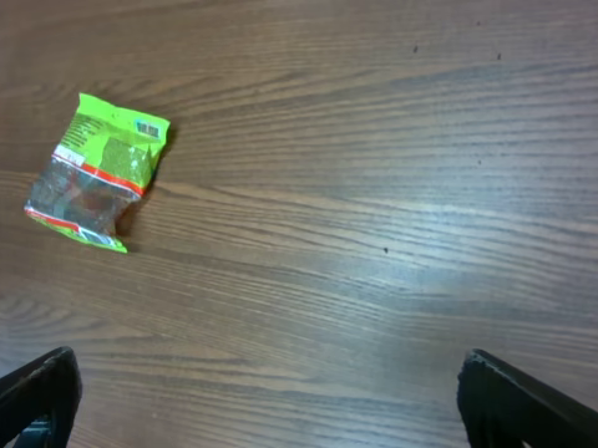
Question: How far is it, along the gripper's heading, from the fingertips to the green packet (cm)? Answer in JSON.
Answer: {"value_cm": 34.8}

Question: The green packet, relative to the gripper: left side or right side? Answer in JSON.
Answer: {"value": "left"}

